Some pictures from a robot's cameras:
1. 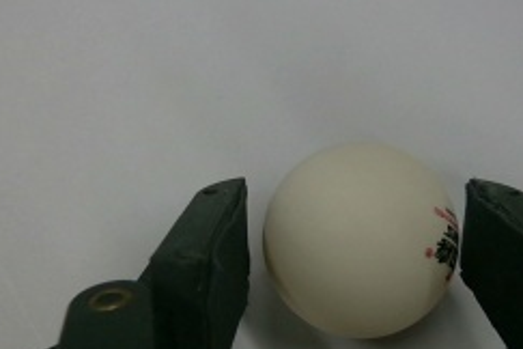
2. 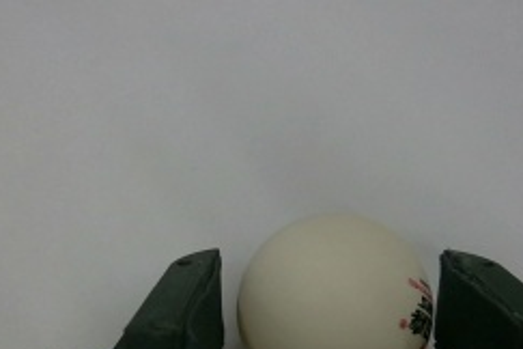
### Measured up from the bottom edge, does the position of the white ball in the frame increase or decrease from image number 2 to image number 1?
increase

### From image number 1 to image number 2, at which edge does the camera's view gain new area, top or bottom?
top

